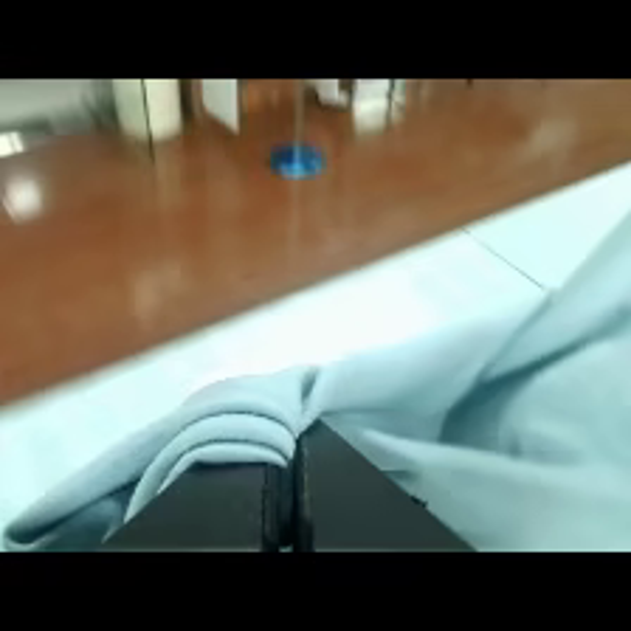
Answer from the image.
Q: I want to know how far the spot at <269, 302> is from the camera.
1: 0.55 meters 2: 0.28 meters 3: 1.05 meters
A: 3
Q: Find the distance between the spot at <508, 223> and the spot at <494, 195>.
1: 0.09 meters 2: 0.19 meters
A: 1
Q: Say which is more distant from the camera: the spot at <564, 142> or the spot at <607, 218>.
1: the spot at <564, 142> 2: the spot at <607, 218>
A: 1
Q: What's the distance to the spot at <508, 223> from the camera position?
1: 1.24 meters 2: 3.99 meters 3: 2.23 meters
A: 1
Q: the depth at the spot at <494, 195>?
1: 1.30 meters 2: 0.60 meters
A: 1
Q: Work out which of the spot at <347, 336> and the spot at <184, 108> is closer to the camera.
1: the spot at <347, 336> 2: the spot at <184, 108>
A: 1
Q: Between the spot at <347, 336> and the spot at <184, 108>, how far is it?
1: 0.77 meters 2: 1.62 meters
A: 1
